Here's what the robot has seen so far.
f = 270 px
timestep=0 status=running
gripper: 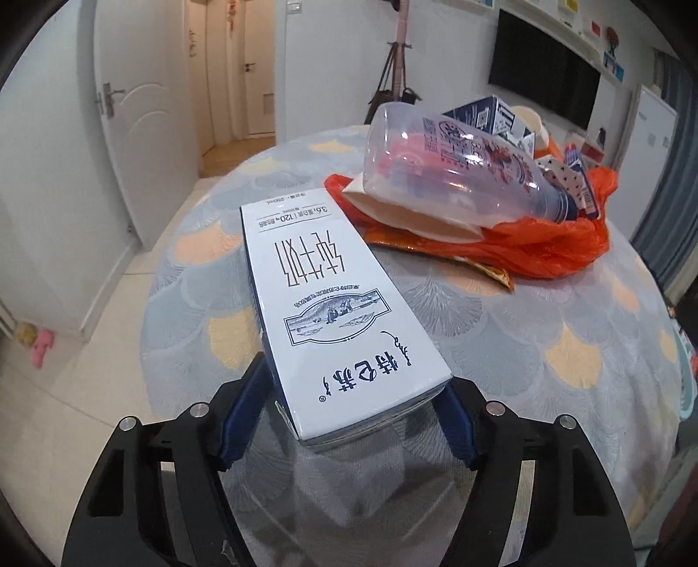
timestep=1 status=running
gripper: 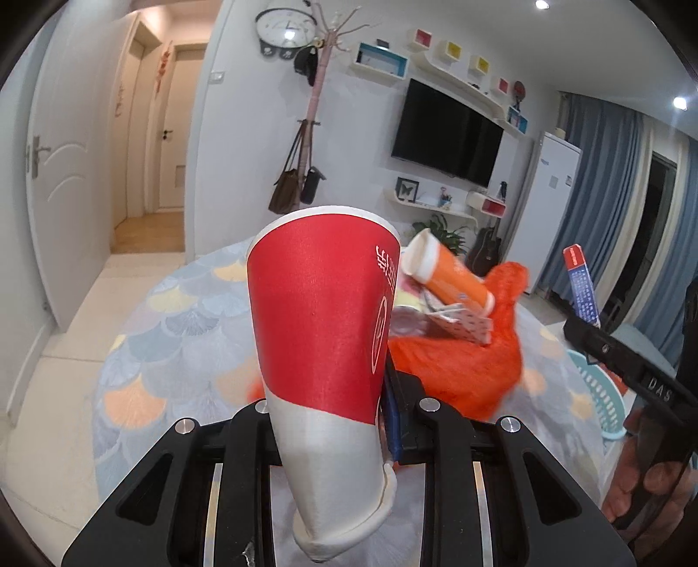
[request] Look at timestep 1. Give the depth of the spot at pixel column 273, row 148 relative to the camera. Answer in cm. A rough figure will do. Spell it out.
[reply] One hundred fifty-three centimetres.
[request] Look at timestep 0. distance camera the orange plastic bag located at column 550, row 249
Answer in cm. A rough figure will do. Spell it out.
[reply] Sixteen centimetres.
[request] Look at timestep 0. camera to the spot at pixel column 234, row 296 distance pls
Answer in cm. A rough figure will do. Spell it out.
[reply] Seventeen centimetres.
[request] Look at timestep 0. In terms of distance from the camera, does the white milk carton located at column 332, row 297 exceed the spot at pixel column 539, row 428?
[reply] Yes.
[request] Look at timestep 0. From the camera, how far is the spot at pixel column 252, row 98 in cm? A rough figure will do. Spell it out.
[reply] Two hundred fifty-five centimetres.
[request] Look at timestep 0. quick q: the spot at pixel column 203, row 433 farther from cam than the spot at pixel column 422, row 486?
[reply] No.
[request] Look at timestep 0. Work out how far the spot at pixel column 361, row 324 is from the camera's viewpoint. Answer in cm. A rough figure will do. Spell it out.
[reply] Ten centimetres.
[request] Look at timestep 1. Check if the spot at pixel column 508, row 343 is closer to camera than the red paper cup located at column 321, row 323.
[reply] No.
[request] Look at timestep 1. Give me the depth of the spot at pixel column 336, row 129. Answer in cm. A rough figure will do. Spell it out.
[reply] One hundred fifty-nine centimetres.
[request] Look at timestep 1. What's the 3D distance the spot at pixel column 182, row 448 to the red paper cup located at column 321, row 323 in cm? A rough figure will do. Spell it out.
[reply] Six centimetres.
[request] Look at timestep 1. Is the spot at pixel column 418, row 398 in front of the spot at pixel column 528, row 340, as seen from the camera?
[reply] Yes.
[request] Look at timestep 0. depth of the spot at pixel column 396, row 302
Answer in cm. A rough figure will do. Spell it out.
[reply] Eleven centimetres.
